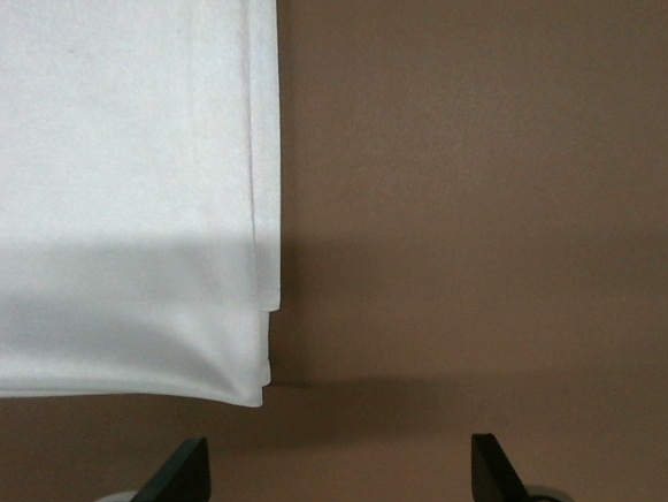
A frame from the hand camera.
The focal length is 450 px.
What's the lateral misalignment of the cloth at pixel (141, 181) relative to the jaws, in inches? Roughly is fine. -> Estimate: 4 inches left.
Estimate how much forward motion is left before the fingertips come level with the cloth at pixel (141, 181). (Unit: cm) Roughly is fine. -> 5 centimeters ahead.
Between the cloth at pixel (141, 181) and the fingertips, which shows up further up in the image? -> In the image, the cloth at pixel (141, 181) appears further up.
